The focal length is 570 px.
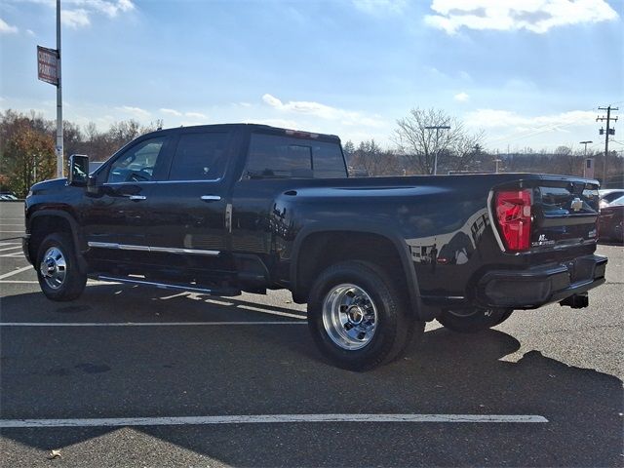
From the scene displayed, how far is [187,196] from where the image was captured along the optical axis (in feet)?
18.7

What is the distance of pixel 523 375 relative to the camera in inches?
179

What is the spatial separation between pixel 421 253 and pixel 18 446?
9.47ft

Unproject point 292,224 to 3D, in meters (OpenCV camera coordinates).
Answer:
(-0.17, -0.08, 4.93)

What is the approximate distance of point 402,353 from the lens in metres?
4.60

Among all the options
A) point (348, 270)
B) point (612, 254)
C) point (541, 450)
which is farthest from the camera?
point (612, 254)

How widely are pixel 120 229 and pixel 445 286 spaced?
12.5 ft

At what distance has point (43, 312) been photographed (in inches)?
260

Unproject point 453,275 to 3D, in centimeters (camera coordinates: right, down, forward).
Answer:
(103, 30, 414)

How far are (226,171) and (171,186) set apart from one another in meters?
0.69

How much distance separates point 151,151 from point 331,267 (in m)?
2.75

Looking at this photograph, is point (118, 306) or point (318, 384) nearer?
point (318, 384)

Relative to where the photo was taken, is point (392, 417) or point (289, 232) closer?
point (392, 417)

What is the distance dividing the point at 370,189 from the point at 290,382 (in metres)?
1.63

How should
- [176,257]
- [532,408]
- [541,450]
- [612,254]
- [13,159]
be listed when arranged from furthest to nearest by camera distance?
[13,159] → [612,254] → [176,257] → [532,408] → [541,450]

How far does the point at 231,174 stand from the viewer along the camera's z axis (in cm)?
554

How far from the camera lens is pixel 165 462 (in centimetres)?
307

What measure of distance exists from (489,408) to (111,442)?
2441 millimetres

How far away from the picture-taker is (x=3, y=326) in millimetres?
5938

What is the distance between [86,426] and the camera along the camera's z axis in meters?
3.51

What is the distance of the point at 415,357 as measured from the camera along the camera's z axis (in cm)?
503

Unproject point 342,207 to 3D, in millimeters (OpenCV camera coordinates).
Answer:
(248, -216, 4590)

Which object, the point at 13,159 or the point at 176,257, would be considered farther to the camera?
the point at 13,159
